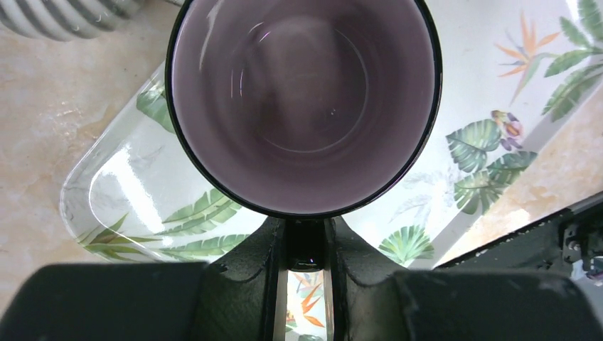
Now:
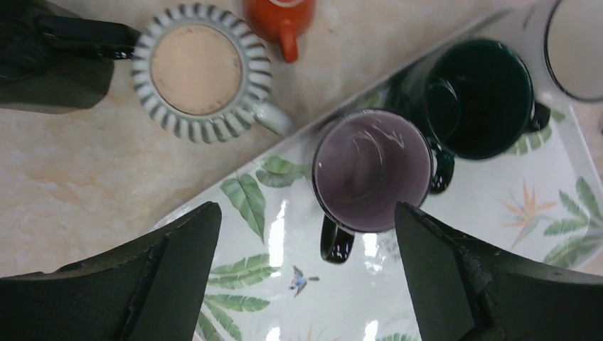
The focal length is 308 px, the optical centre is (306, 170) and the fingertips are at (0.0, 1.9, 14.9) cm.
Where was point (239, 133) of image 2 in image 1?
[122, 7]
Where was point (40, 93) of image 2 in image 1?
out of view
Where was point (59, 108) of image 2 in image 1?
out of view
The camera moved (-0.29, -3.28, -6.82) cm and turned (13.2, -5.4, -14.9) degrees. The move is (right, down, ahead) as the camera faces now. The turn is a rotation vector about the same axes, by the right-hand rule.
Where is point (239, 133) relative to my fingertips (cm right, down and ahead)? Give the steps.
In image 1: (122, 7)
Lens distortion: small
Without the rotation = (122, 7) rotated by (-13.2, 5.4, 14.9) degrees = (207, 62)
Disparity in y = 62 - 133 = -71 px
Pixels from centre = 62 - 170 = -108 px
Depth = (focal length × move down - pixels from centre × move ahead) / disparity = (308 × (-3.28) - (-108) × (-6.82)) / (-71) = (-1010.24 - 736.56) / (-71) = -1746.8 / (-71) = 24.6 cm
Right of the camera = (x - centre x) × depth / focal length = (239 - 306) × 24.6 / 308 = -5.4 cm
Down from the camera = (y - centre y) × depth / focal length = (133 - 170) × 24.6 / 308 = -3.0 cm
From the fingertips = (right, down, depth) - fingertips = (-5.4, -3.0, 24.6) - (0.0, 1.9, 14.9) = (-5.4, -4.9, 9.7) cm
Would the fingertips close on that exact spot? no
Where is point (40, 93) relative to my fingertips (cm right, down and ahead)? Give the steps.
In image 1: out of view, so can't triangulate
Estimated depth ≈ 19.7 cm
Right of the camera ≈ -17.2 cm
Down from the camera ≈ -5.0 cm
From the fingertips = (right, down, depth) - fingertips = (-17.2, -5.0, 19.7) - (0.0, 1.9, 14.9) = (-17.2, -6.9, 4.8) cm
Would the fingertips close on that exact spot? no
